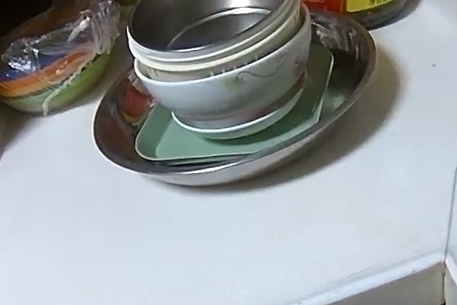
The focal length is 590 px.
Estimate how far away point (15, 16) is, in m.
0.600
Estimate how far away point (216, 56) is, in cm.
34.5
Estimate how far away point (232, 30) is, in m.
0.403
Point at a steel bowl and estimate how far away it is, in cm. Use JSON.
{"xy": [219, 3], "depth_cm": 40.5}
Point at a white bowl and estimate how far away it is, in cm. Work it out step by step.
Location: (245, 94)
Opposite edges: (156, 99), (306, 66)
Apparent span = √((306 − 156)² + (99 − 66)²) = 154 px
Physical span ≈ 10.3 cm
Distance from the camera = focal length × physical span / apparent span = 590 × 10.3 / 154 = 39.5 cm
